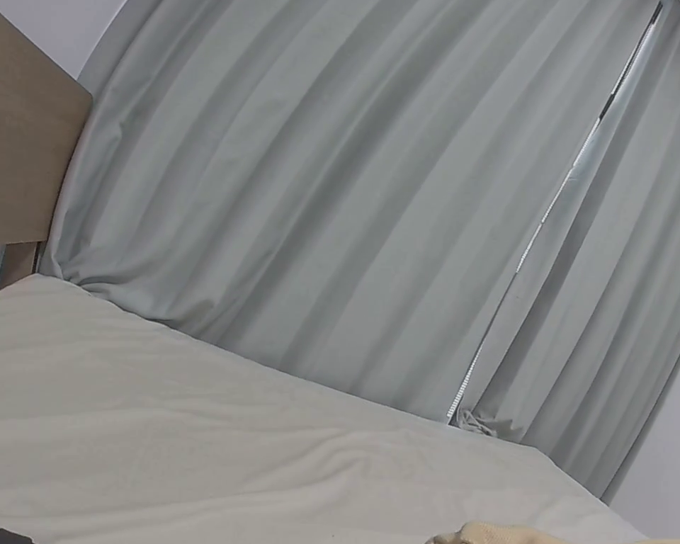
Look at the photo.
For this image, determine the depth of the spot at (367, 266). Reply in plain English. The camera is separated from the spot at (367, 266) by 1.17 m.
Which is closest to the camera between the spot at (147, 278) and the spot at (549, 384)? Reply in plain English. Looking at the spot at (147, 278) and the spot at (549, 384), what sits nearer the lens is the spot at (147, 278).
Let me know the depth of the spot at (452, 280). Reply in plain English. The z-distance from the camera to the spot at (452, 280) is 1.22 m.
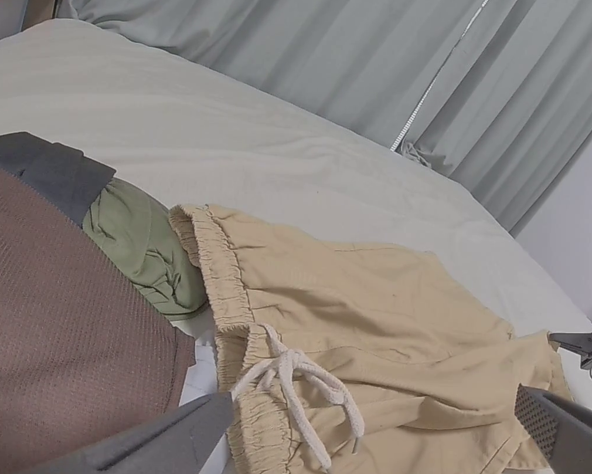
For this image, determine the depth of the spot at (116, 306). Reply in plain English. The camera is separated from the spot at (116, 306) by 0.18 m.
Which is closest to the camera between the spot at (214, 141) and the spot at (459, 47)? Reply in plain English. Looking at the spot at (214, 141) and the spot at (459, 47), what sits nearer the lens is the spot at (214, 141).
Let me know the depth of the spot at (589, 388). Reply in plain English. The z-distance from the camera to the spot at (589, 388) is 0.39 m.
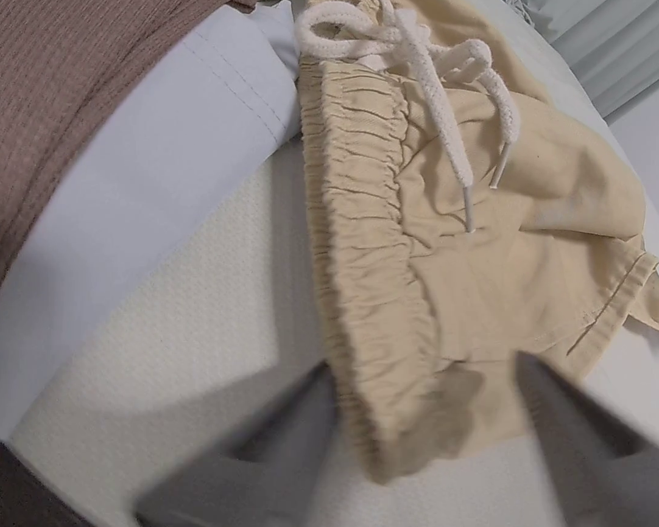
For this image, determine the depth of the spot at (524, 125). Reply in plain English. The camera is separated from the spot at (524, 125) by 0.11 m.
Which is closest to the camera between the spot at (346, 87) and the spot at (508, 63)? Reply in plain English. Looking at the spot at (346, 87) and the spot at (508, 63), what sits nearer the lens is the spot at (346, 87).
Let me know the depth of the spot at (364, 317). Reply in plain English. The z-distance from the camera to the spot at (364, 317) is 0.09 m.
